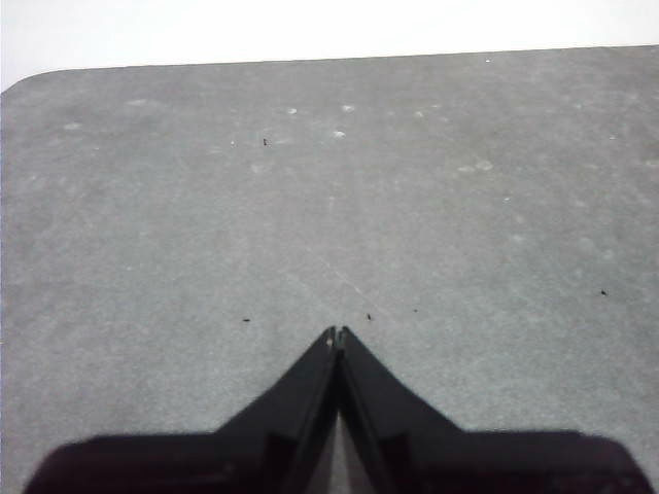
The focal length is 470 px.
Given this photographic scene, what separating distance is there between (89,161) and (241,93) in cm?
21.4

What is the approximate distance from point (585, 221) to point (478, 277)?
0.370 ft

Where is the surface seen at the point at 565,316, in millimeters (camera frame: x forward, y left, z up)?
(275, -134, -40)

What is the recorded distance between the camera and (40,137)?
486mm

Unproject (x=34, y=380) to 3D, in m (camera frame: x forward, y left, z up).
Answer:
(0.244, 0.157, -0.069)

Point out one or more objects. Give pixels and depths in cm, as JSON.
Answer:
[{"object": "table", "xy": [340, 186], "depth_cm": 40.0}]

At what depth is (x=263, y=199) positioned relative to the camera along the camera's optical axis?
38.4cm

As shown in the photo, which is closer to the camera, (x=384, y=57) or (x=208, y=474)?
(x=208, y=474)

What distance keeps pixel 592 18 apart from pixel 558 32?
0.172 feet

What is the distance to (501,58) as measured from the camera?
2.263 feet

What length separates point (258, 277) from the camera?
0.307m

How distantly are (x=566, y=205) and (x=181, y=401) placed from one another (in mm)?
313

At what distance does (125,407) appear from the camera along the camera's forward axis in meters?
0.231

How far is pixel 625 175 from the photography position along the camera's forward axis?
40.9cm

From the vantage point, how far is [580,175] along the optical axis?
41.0 centimetres

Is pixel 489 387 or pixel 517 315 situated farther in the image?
pixel 517 315

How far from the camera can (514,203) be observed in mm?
375
